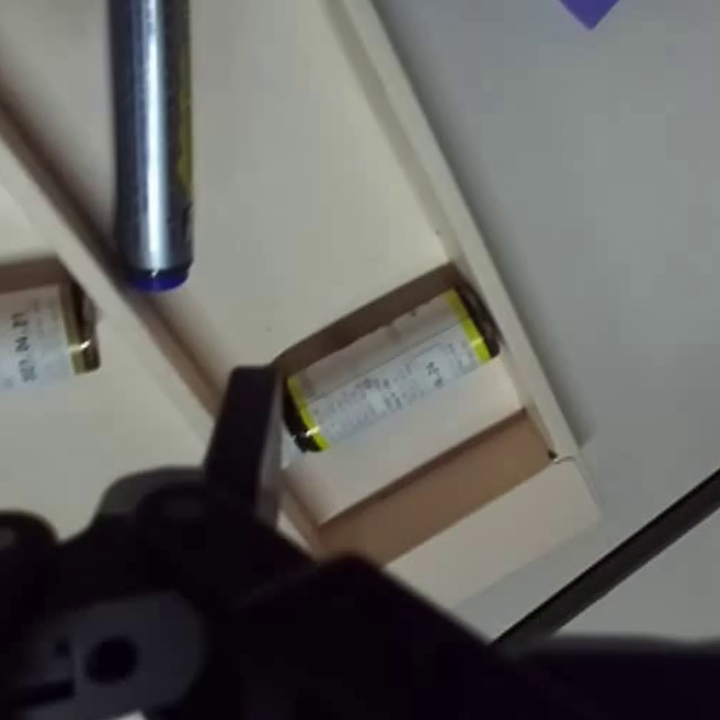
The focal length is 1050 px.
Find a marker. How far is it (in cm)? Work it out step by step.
Pixel: (147, 86)
Edge pixels: (108, 31), (189, 30)
Apparent span = √((189 - 108)² + (31 - 30)²) = 81 px
Real span ≈ 1.8 cm
Depth = focal length × real span / apparent span = 1050 × 1.8 / 81 = 23.3 cm
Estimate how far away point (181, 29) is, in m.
0.241
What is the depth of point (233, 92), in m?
0.264
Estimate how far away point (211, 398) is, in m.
0.304
